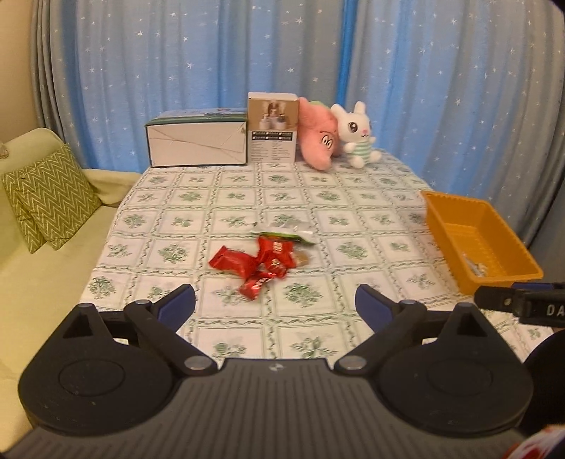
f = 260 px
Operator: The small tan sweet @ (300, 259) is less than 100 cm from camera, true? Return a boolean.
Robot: True
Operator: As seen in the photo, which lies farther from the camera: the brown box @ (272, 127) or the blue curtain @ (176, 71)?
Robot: The blue curtain sits farther back.
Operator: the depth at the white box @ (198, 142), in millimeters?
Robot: Roughly 645 mm from the viewpoint.
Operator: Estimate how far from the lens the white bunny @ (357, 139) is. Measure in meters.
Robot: That's 0.682 m.
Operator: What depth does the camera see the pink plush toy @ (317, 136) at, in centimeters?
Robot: The depth is 69.7 cm.
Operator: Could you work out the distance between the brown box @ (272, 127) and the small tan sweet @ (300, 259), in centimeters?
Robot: Estimated: 41.1 cm.
